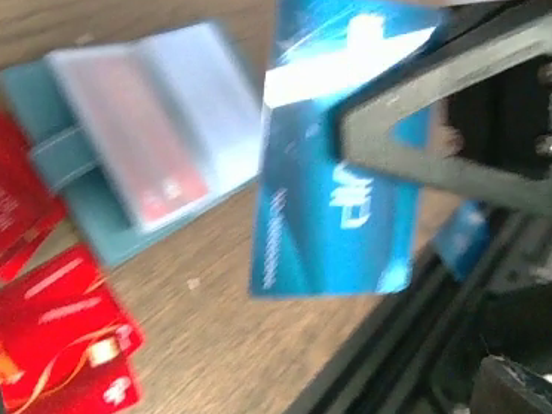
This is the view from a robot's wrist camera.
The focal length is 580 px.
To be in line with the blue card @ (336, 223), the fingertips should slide 3 cm to the right.
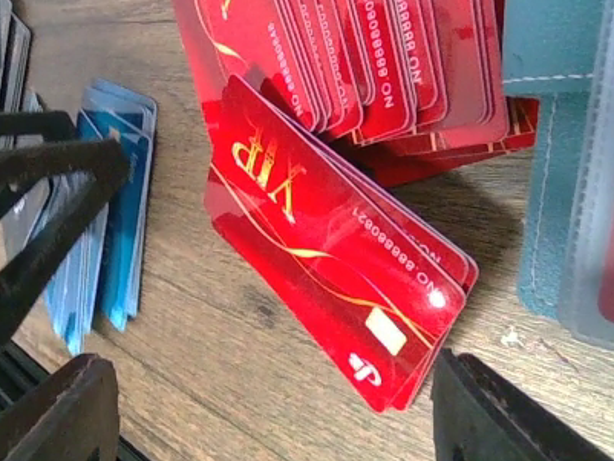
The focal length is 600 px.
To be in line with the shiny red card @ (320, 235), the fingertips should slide 1 cm to the right.
